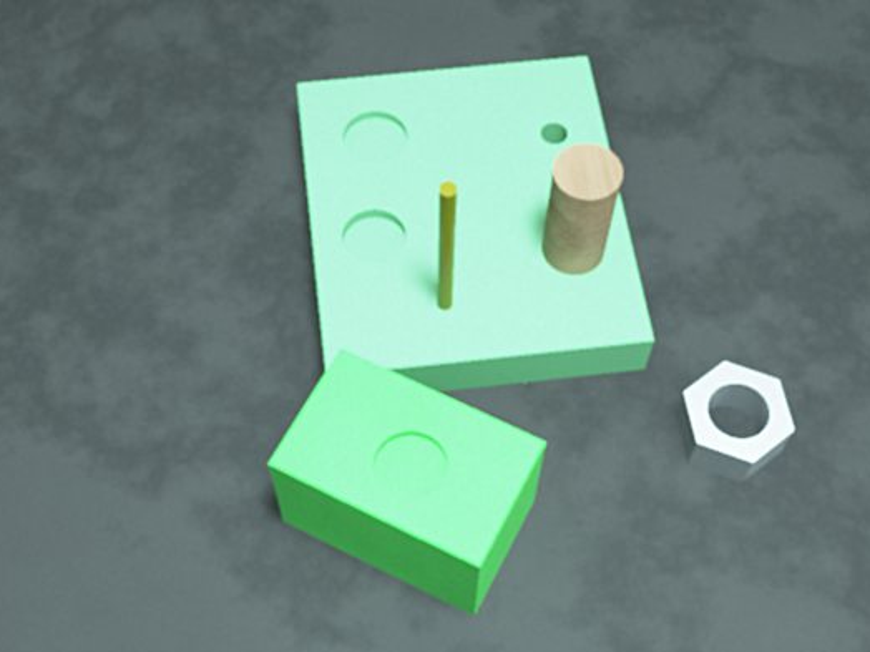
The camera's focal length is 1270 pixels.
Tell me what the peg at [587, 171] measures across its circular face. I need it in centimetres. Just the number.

2

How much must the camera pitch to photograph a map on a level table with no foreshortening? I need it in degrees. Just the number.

30

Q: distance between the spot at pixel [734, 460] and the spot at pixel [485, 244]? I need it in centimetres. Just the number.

11

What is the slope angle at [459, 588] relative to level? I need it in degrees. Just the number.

90

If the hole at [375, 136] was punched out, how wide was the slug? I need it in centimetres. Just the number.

2

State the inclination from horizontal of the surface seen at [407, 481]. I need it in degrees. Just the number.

0

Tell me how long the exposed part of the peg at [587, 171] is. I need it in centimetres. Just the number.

4

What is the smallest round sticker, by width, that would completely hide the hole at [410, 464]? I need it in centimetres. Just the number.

2

